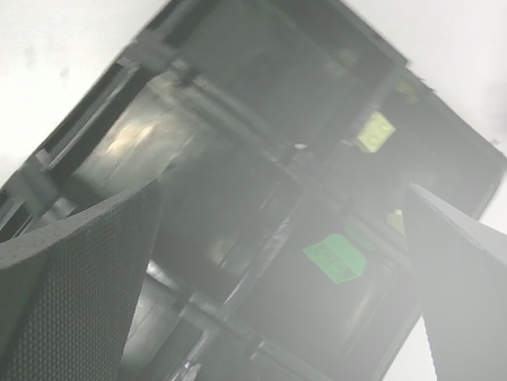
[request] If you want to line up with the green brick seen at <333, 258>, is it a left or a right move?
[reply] right
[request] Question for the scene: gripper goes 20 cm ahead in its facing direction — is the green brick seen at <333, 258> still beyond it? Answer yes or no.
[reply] no
